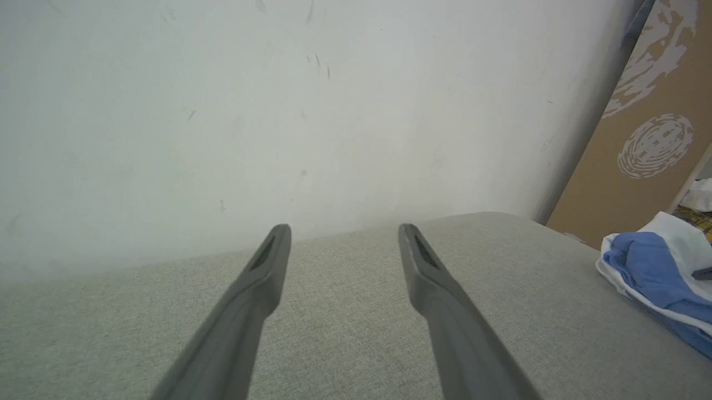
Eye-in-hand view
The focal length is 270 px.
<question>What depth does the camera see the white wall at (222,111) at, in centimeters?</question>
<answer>35.4cm</answer>
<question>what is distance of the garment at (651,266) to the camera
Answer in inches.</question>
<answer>10.6in</answer>
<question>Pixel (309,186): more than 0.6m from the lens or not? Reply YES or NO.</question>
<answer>NO</answer>
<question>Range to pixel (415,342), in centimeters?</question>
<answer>21.0cm</answer>
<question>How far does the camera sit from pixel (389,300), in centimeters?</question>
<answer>25.1cm</answer>
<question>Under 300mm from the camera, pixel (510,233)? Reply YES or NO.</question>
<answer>NO</answer>
